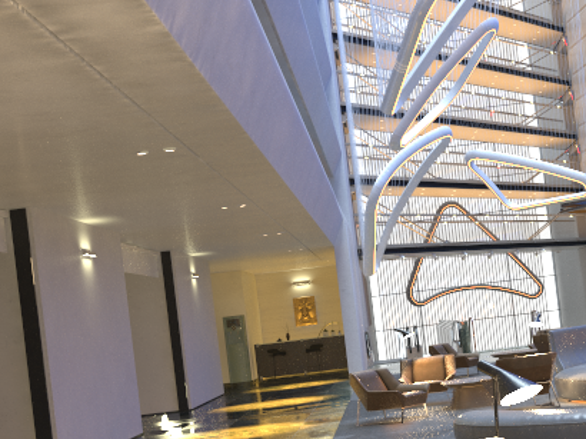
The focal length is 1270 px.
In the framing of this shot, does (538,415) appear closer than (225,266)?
Yes

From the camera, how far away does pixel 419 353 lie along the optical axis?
131 feet

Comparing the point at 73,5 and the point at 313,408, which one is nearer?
the point at 73,5

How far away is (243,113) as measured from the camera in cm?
1201

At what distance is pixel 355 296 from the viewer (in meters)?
33.4

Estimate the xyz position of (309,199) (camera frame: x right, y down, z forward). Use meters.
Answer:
(0.29, -0.33, 21.56)

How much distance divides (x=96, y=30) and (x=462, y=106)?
1777 inches

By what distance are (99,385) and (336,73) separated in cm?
2814

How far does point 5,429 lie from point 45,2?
10.3m

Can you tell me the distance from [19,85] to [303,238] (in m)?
19.4

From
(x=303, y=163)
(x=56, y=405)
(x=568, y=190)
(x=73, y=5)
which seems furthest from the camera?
(x=568, y=190)

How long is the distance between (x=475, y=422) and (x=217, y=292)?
27.8 metres

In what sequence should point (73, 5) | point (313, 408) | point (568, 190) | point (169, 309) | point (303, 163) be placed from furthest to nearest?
point (568, 190), point (169, 309), point (313, 408), point (303, 163), point (73, 5)

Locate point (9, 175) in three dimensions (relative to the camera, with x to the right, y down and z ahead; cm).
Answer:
(-297, -45, 1366)

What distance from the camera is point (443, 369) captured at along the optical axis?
20.6 m

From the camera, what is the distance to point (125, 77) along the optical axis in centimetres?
940

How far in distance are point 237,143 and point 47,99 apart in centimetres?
357

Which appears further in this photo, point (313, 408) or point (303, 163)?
point (313, 408)

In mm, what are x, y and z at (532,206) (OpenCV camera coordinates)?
(7642, -418, 40121)

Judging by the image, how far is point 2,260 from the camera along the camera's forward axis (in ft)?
54.5

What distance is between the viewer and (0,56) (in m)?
8.35

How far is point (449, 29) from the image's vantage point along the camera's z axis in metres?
29.2

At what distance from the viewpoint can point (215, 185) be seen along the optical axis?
16.6 m
